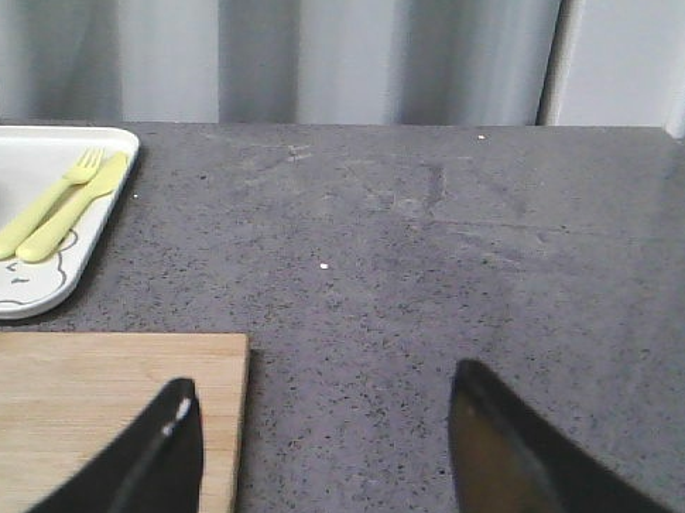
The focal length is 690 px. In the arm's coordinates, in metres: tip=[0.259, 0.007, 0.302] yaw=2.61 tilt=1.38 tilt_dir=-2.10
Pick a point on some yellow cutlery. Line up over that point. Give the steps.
Yellow cutlery: at (50, 233)
Where the gripper would land: below the image
Gap right in the image ≈ -0.198 m
Gap up in the image ≈ 0.341 m
Image right, in the arm's axes = (cos(yaw), sin(yaw)) = (cos(2.61), sin(2.61)) = (-0.862, 0.507)
Image up, in the arm's axes = (-sin(yaw), cos(yaw)) = (-0.507, -0.862)
Move = gap right · image right + gap up · image up = -0.198 · (-0.862, 0.507) + 0.341 · (-0.507, -0.862) = (-0.002, -0.394) m
Goal = tip + move = (0.259, 0.007) + (-0.002, -0.394) = (0.257, -0.387) m
Distance to move = √((-0.002)² + (-0.394)²) = 0.394 m
Lined up to begin with (within 0.02 m)? 0.394 ≥ 0.02, so no
